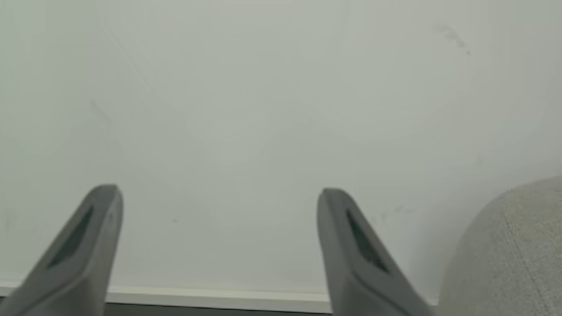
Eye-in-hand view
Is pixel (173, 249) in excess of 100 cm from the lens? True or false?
False.
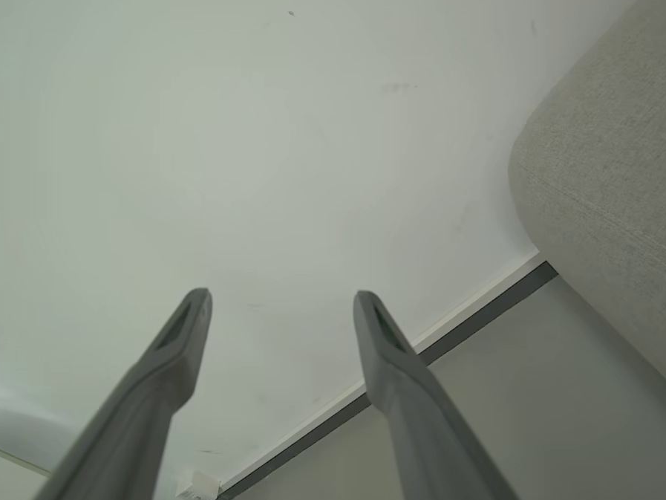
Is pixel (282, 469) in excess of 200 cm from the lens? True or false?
False.
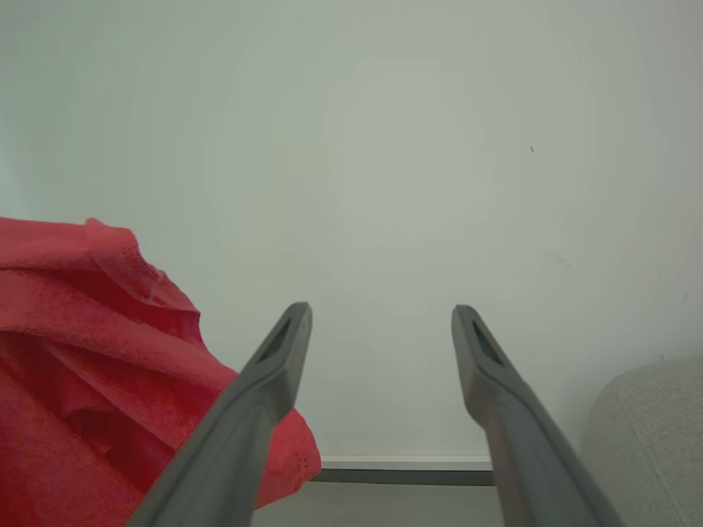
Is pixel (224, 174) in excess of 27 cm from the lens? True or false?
True.
